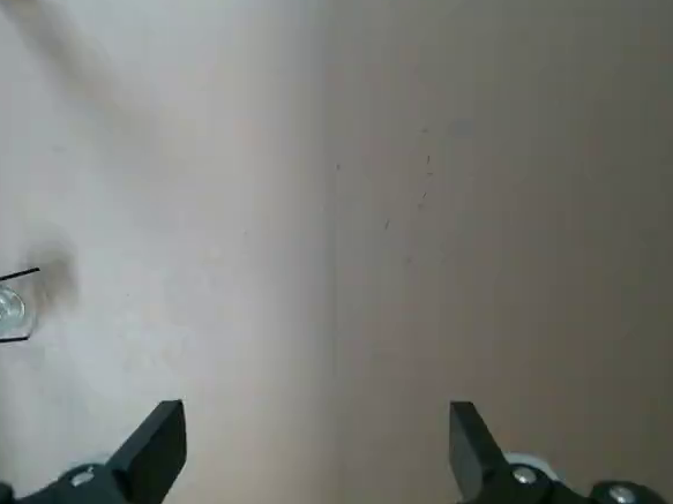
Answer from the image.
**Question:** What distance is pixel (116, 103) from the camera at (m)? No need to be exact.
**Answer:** 0.62 m.

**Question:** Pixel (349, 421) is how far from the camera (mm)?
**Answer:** 620 mm.

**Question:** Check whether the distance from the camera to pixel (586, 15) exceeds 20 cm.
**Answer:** Yes.

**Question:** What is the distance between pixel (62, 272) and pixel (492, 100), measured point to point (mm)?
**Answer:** 641 mm.

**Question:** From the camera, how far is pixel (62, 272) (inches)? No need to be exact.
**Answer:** 26 in.

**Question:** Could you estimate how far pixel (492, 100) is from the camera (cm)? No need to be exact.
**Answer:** 55 cm.

